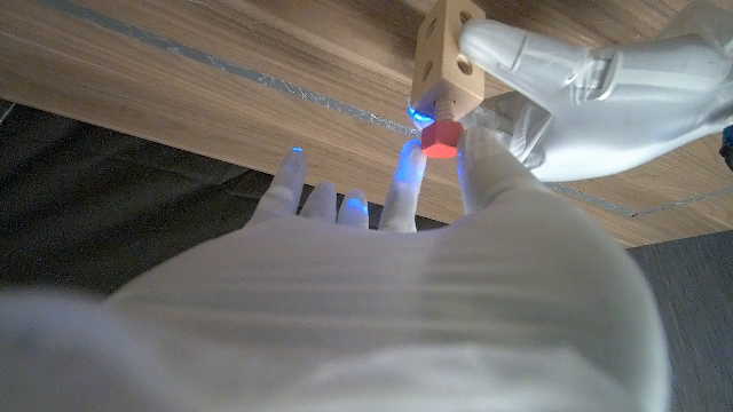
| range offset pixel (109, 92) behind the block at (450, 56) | 9.2 inches |
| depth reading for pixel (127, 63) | 13.2 inches |
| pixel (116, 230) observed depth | 17.5 inches |
